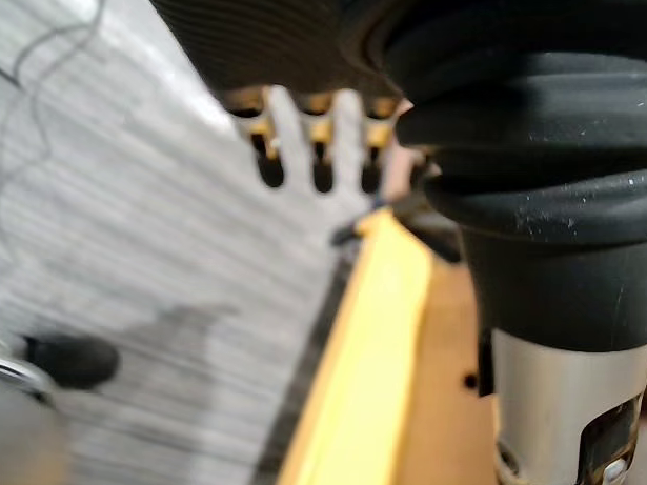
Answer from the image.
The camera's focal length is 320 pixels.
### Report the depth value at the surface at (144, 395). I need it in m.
0.516 metres.

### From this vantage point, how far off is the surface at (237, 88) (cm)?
9.9 centimetres.

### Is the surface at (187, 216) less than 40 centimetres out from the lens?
No.

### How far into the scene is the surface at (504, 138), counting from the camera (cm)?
5.0 centimetres.

